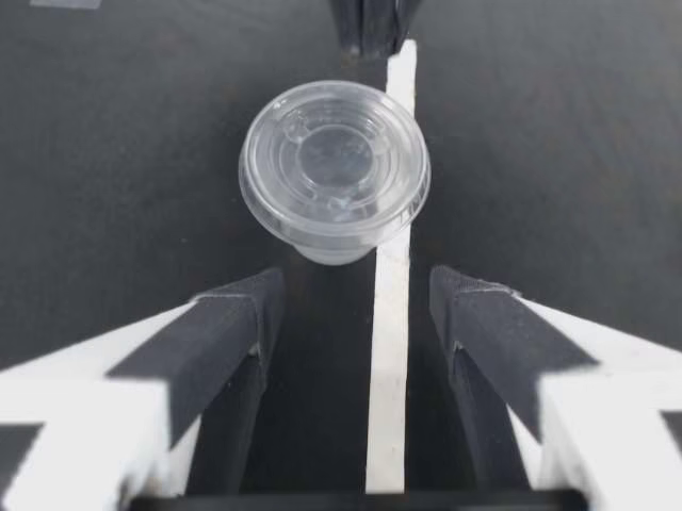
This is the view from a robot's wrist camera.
does the camera sit more than 10 cm from the cup at [336, 171]
Answer: yes
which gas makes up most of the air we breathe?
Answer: nitrogen
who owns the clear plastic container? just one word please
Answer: can't tell from the photo
Between the spot at pixel [500, 98] and the spot at pixel [594, 234], what's the distance?
Answer: approximately 5.1 cm
Is the spot at pixel [333, 26] less than 40 cm out from the lens?
Answer: yes
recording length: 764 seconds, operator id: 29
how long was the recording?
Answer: the recording was 764 seconds long.
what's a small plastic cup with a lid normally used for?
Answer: it's normally used to hold small portions of sauce or dip.
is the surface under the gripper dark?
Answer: yes, it's dark
Work out how far the white strip at [389, 352] is from the cup at [336, 171].
Answer: approximately 4.8 cm
